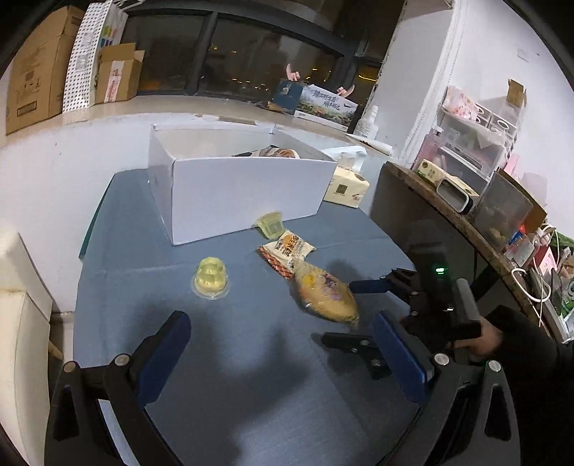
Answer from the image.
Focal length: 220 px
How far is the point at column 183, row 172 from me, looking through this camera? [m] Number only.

0.211

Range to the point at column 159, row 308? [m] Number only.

0.198

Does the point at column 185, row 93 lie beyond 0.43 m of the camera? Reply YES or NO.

YES

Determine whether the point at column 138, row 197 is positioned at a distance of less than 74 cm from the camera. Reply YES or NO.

YES

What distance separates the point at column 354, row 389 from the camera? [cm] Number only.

19.1

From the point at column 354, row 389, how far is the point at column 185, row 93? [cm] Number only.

108.1

